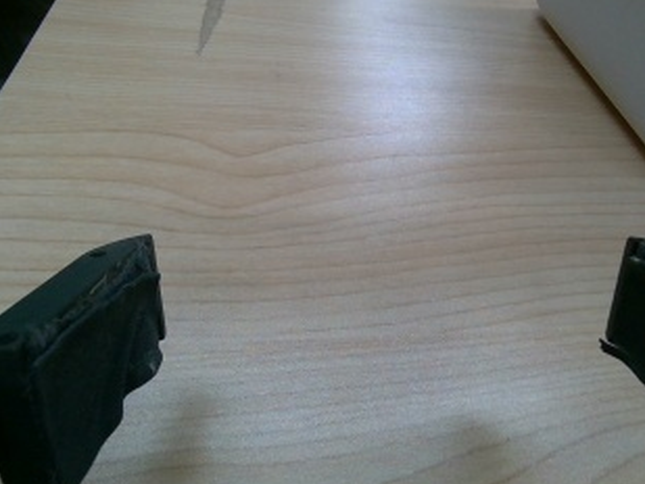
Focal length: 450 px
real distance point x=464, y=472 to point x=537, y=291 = 6.2 cm
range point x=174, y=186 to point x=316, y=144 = 5.4 cm
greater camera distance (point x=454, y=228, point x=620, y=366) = Point x=454, y=228
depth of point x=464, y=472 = 10.5 cm
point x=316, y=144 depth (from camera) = 17.2 cm
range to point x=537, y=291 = 13.9 cm
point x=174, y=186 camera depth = 15.3 cm
